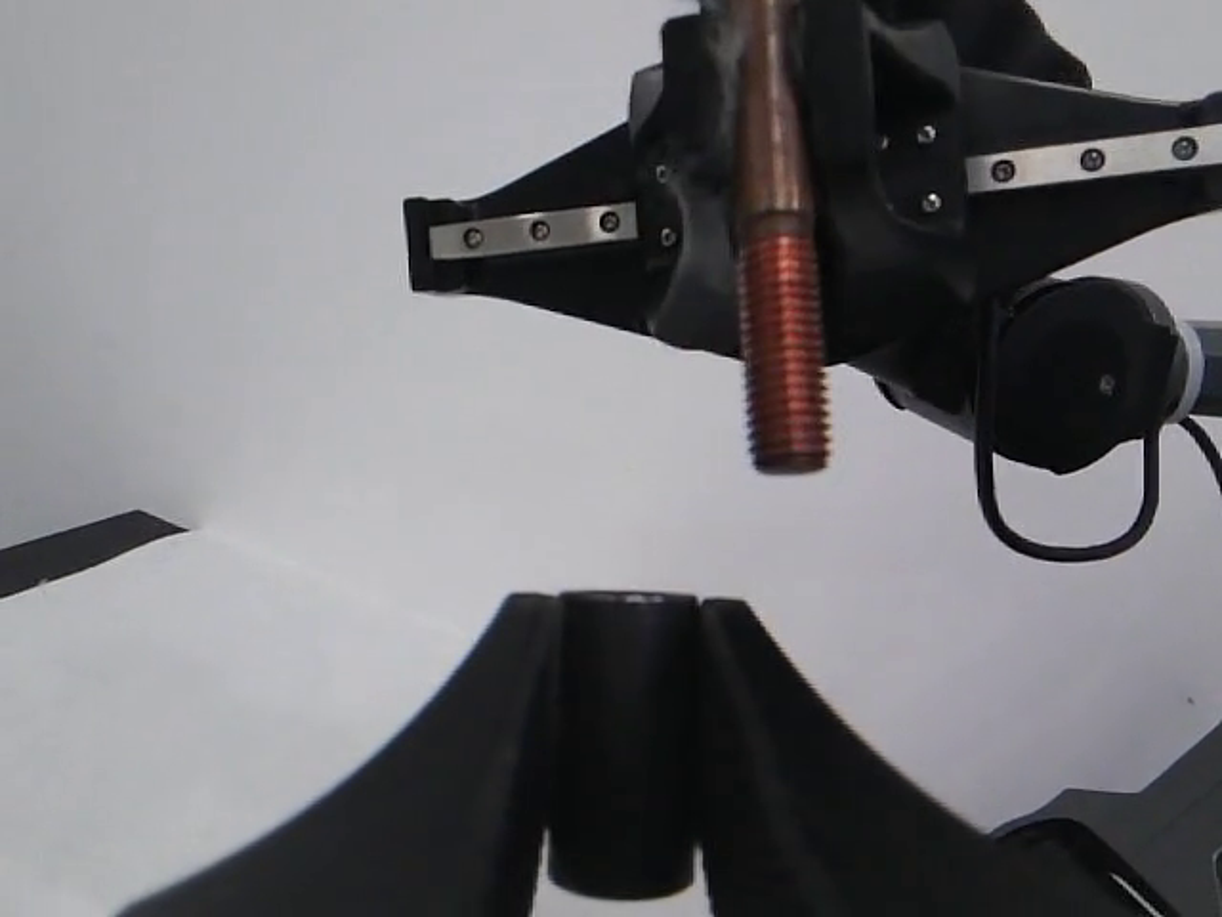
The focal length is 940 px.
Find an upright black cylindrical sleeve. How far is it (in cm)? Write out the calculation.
Location: (623, 763)
Edge pixels: (557, 744), (696, 749)
Size in pixels = √((696 − 557)² + (749 − 744)²) = 139 px
Real size ≈ 1.6 cm
Distance from the camera = focal length × real size / size in pixels = 940 × 1.6 / 139 = 10.8 cm
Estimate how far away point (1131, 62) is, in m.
0.548
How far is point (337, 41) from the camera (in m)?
0.710
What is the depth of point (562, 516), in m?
0.740
